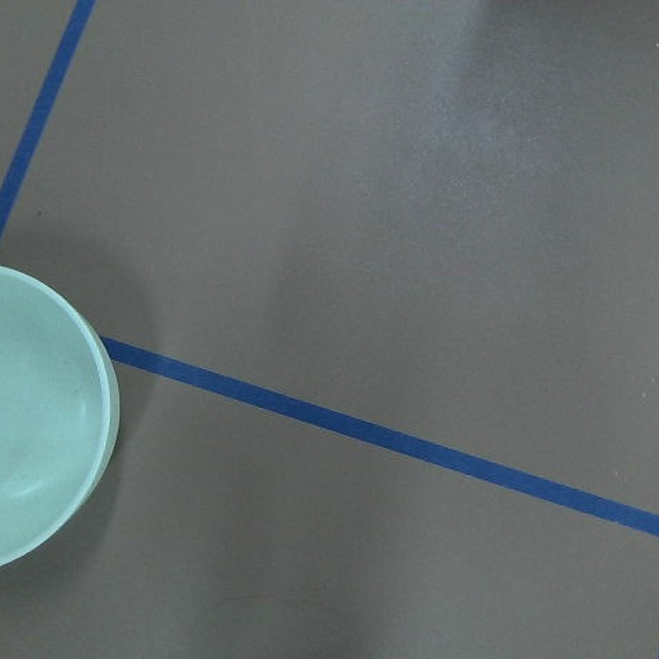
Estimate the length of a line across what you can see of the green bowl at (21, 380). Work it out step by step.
Physical size: about 12.2 cm
Edges: (21, 273), (21, 555)
Size in pixels = 555 - 273 = 282 px
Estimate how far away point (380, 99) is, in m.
0.345
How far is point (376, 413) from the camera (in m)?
0.329
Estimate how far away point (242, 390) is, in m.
0.331
